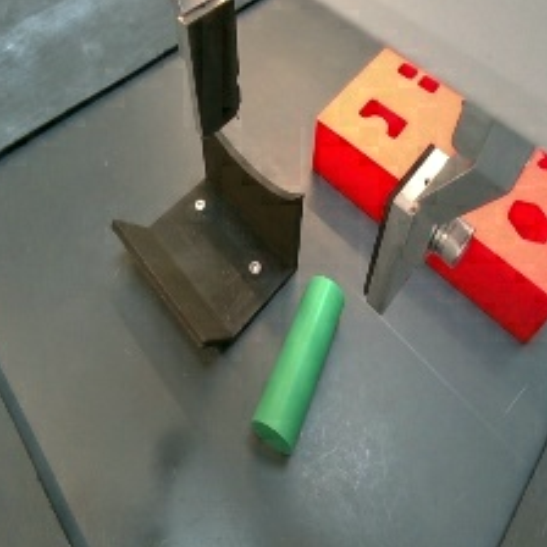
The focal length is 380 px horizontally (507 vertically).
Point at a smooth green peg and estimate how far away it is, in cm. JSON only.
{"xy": [299, 362], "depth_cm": 27.1}
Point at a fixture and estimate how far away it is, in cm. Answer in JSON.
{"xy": [213, 245], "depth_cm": 34.4}
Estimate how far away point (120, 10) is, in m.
0.449
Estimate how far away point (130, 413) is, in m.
0.283
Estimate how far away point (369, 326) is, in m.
0.320
